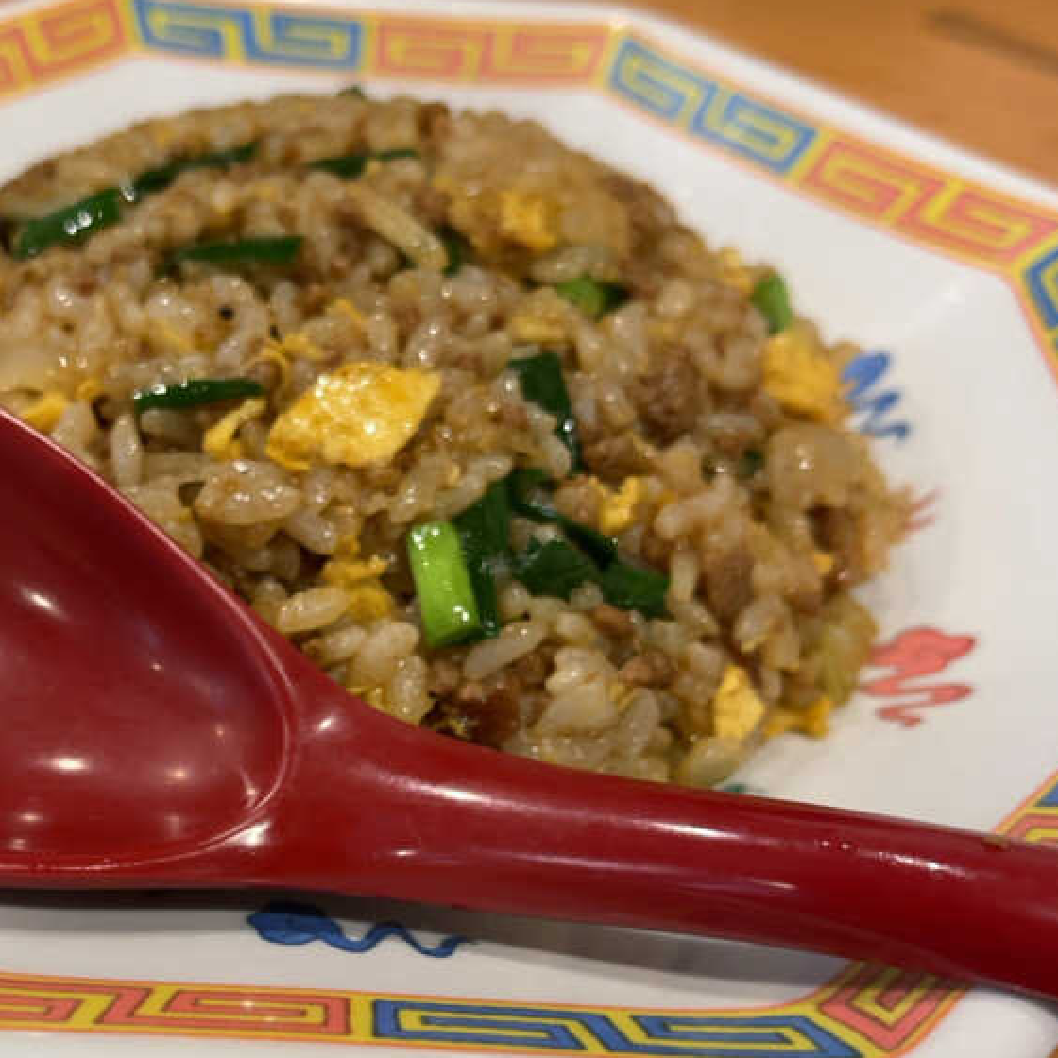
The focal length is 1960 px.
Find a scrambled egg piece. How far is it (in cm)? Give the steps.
Pixel: (352, 416)
Edge pixels: (267, 452), (439, 378)
Apparent size = √((439 − 267)² + (452 − 378)²) = 187 px
Real size ≈ 2.2 cm
Distance = focal length × real size ÷ apparent size = 1960 × 2.2 ÷ 187 = 23.1 cm
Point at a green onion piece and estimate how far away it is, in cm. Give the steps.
Pixel: (486, 548)
Edge pixels: (486, 635), (492, 482)
Apparent size = √((492 − 486)² + (635 − 482)²) = 153 px
Real size ≈ 1.8 cm
Distance = focal length × real size ÷ apparent size = 1960 × 1.8 ÷ 153 = 23.1 cm
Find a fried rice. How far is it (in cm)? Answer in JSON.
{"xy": [441, 414], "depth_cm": 23.2}
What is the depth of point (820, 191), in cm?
30.0
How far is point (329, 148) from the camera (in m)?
0.26
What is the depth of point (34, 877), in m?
0.20
